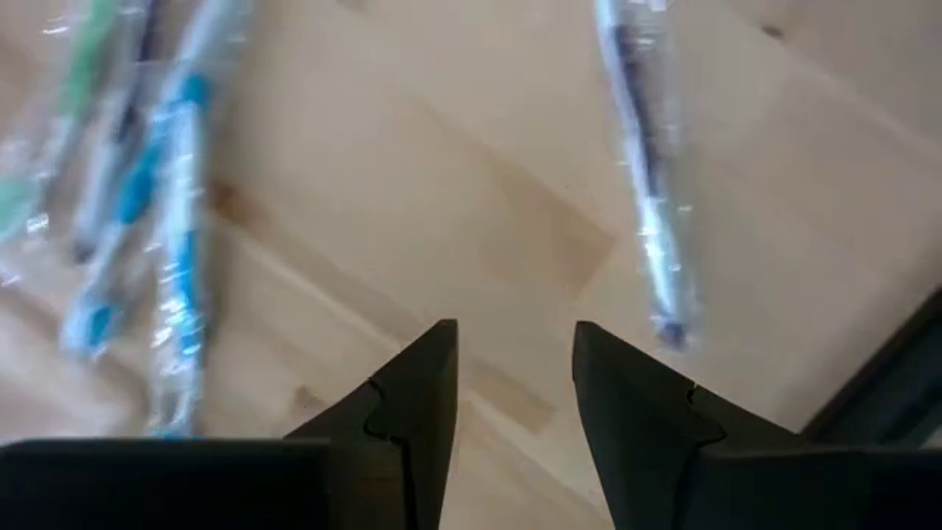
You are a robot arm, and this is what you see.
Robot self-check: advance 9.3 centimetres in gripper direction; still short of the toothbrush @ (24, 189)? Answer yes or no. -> Yes.
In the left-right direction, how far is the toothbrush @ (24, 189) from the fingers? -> Left by 21.8 centimetres.
